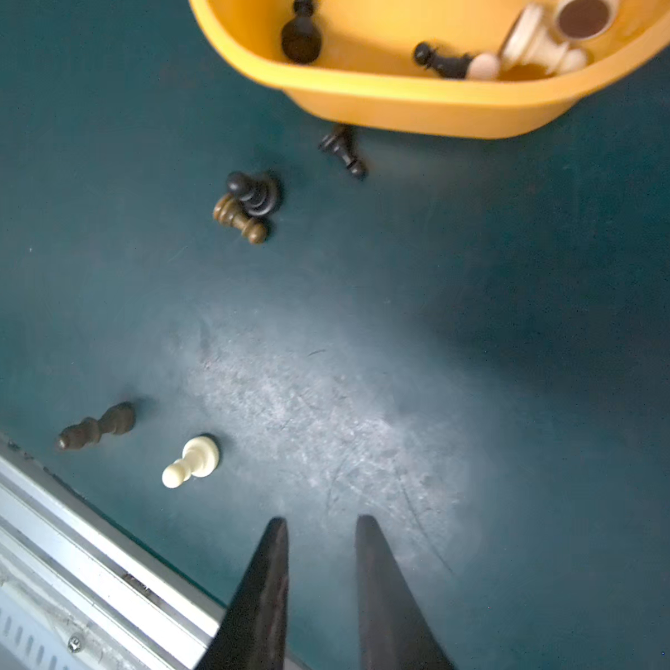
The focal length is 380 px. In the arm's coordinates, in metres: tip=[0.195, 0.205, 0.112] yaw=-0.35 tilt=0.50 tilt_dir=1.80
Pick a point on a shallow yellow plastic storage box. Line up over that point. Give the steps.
Shallow yellow plastic storage box: pixel (364, 85)
Going straight down, the gripper lands at: (369, 424)
Error right in the picture: about 0.007 m
Error up in the picture: about 0.122 m
Picture right, in the arm's axes = (cos(yaw), sin(yaw)) = (cos(-0.35), sin(-0.35)) = (0.939, -0.343)
Picture up, in the arm's axes = (-sin(yaw), cos(yaw)) = (0.343, 0.939)
Move = error right * picture right + error up * picture up = 0.007 * (0.939, -0.343) + 0.122 * (0.343, 0.939) = (0.048, 0.112) m
Goal = tip + move = (0.195, 0.205) + (0.048, 0.112) = (0.243, 0.317) m
Length of the move = sqrt(0.048^2 + 0.112^2) = 0.122 m
Already lined up (within 0.02 m)? 0.122 >= 0.02, so no
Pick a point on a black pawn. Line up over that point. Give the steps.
Black pawn: pixel (256, 191)
Going straight down, the gripper lands at: (369, 424)
Error right in the picture: about -0.055 m
Error up in the picture: about 0.111 m
Picture right, in the arm's axes = (cos(yaw), sin(yaw)) = (cos(-0.35), sin(-0.35)) = (0.939, -0.343)
Picture up, in the arm's axes = (-sin(yaw), cos(yaw)) = (0.343, 0.939)
Move = error right * picture right + error up * picture up = -0.055 * (0.939, -0.343) + 0.111 * (0.343, 0.939) = (-0.014, 0.123) m
Goal = tip + move = (0.195, 0.205) + (-0.014, 0.123) = (0.181, 0.328) m
Length of the move = sqrt((-0.014)^2 + 0.123^2) = 0.124 m
Already lined up (within 0.02 m)? 0.124 >= 0.02, so no
